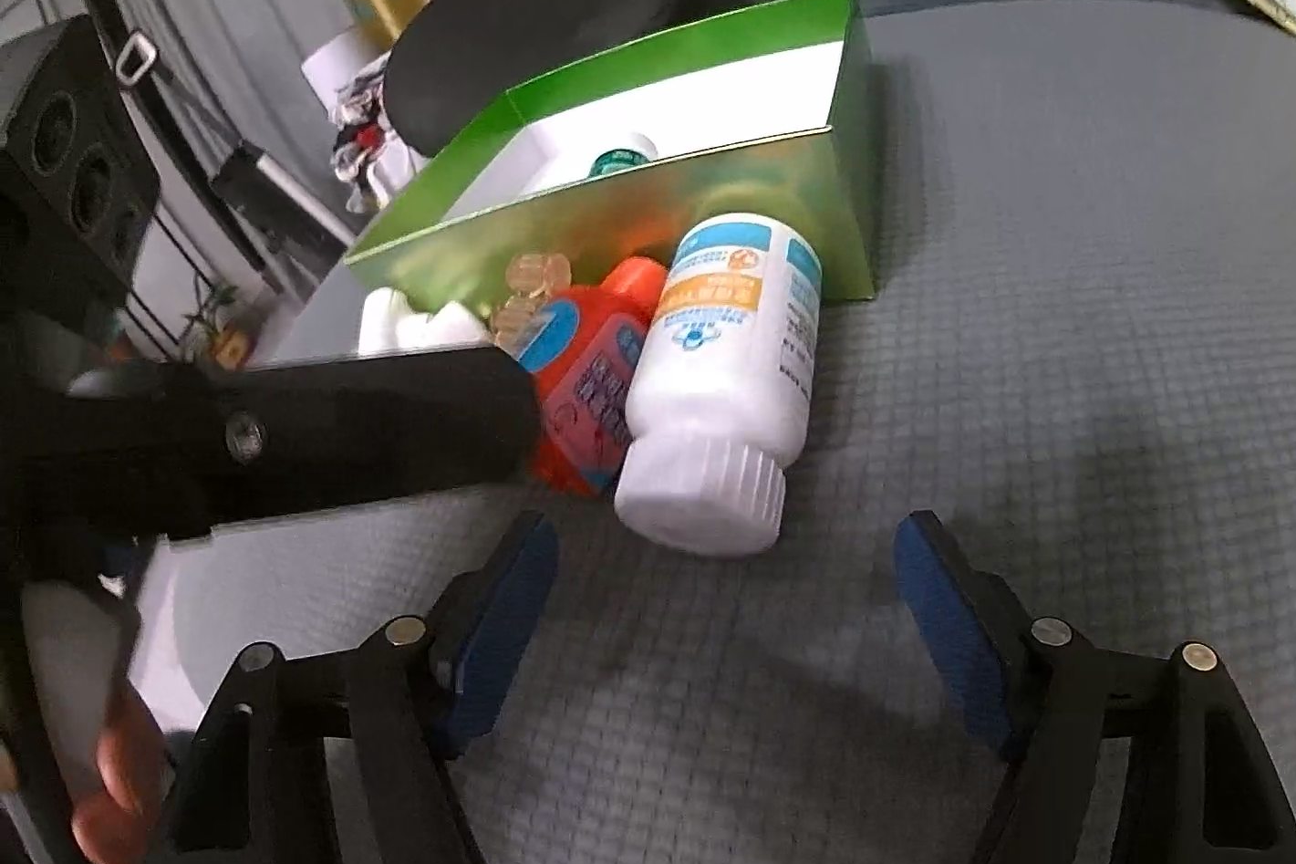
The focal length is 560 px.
Could you tell me the width of the white bottle at (x=717, y=409) (inches)? 1.8 inches
Work out how far the red bottle at (x=585, y=351) is from the camera's viewpoint. Give it in inches. 6.5 inches
